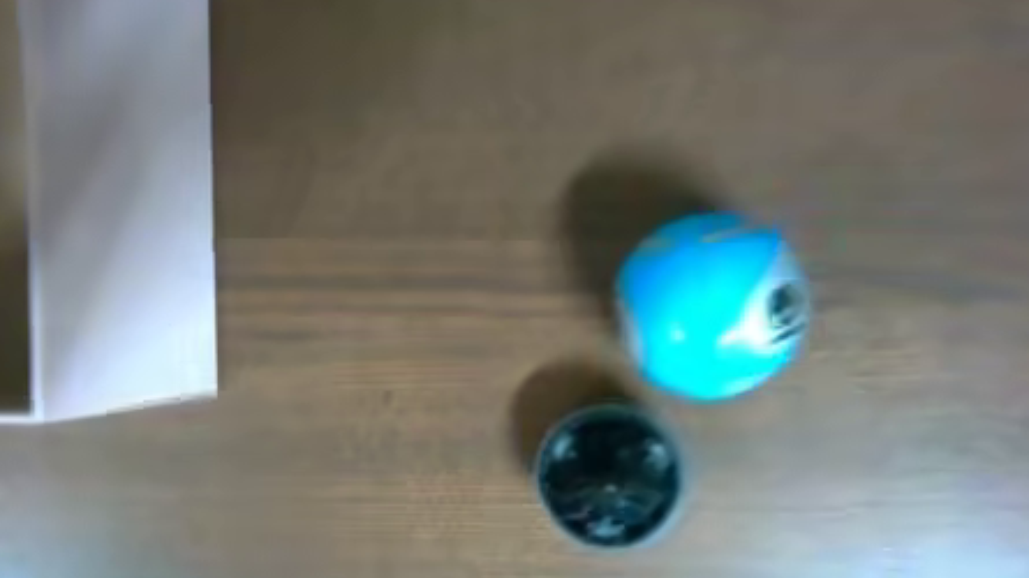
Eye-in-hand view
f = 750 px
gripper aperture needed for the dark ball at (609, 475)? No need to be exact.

0.05 m.

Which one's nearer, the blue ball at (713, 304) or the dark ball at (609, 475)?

The blue ball.

